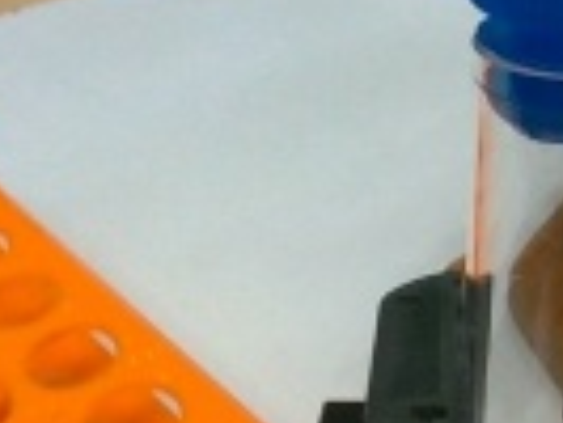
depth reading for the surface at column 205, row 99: 367 millimeters
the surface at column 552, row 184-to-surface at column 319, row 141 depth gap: 277 millimeters
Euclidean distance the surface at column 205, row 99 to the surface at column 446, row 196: 107 millimeters
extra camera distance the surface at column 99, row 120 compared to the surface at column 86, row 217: 49 millimeters
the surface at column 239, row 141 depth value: 343 millimeters
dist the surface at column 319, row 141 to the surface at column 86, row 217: 87 millimeters
